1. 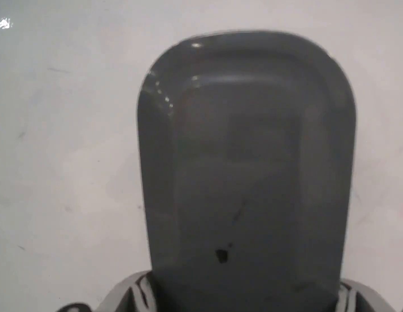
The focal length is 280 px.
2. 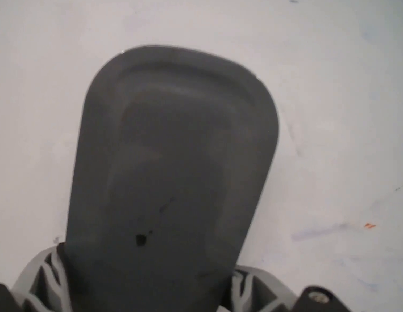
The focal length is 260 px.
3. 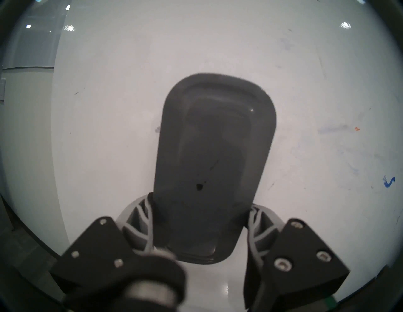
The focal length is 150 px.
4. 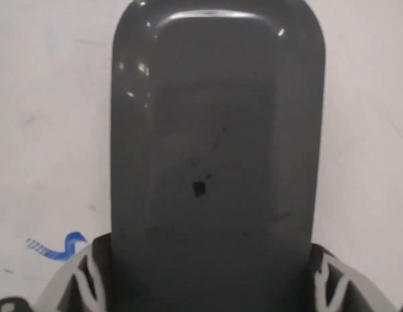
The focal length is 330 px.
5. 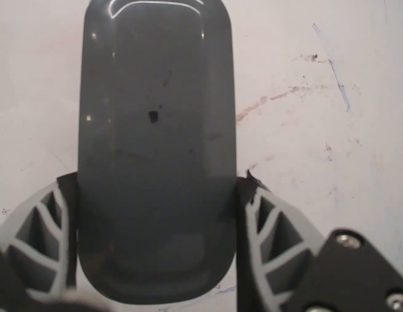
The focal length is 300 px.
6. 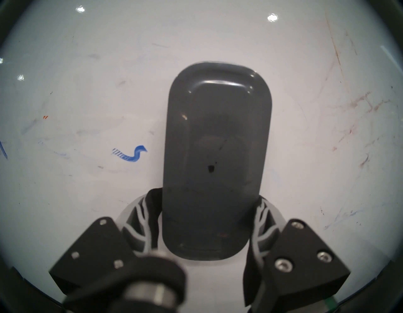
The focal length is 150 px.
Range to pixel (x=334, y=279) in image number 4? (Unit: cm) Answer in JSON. {"value_cm": 9}
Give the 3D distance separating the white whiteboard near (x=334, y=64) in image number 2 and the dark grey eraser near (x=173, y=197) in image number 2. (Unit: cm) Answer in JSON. {"value_cm": 7}
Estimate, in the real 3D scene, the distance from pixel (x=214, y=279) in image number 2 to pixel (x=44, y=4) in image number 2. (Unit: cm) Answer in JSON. {"value_cm": 12}
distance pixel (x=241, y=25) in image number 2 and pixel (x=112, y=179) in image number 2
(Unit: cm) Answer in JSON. {"value_cm": 7}
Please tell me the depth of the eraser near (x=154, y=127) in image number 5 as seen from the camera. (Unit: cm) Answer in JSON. {"value_cm": 11}
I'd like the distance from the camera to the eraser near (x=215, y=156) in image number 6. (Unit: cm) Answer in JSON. {"value_cm": 9}
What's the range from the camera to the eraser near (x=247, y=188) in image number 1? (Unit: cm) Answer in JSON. {"value_cm": 7}
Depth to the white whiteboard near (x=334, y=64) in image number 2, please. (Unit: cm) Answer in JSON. {"value_cm": 9}
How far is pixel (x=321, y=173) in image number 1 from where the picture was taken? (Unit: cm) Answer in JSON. {"value_cm": 7}
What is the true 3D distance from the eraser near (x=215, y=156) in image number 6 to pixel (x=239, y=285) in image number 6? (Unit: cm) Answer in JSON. {"value_cm": 15}
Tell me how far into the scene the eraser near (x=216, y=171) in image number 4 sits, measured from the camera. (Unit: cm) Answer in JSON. {"value_cm": 9}
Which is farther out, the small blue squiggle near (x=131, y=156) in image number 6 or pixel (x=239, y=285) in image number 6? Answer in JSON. {"value": "pixel (x=239, y=285) in image number 6"}
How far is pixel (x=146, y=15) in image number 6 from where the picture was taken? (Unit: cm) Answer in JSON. {"value_cm": 9}
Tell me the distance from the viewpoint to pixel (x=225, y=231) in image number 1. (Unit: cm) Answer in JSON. {"value_cm": 8}
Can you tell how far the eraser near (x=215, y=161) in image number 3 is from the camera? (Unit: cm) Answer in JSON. {"value_cm": 9}
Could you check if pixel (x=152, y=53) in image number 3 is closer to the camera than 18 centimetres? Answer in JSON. {"value": true}
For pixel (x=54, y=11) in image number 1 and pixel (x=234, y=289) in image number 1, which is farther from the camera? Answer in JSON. {"value": "pixel (x=54, y=11) in image number 1"}
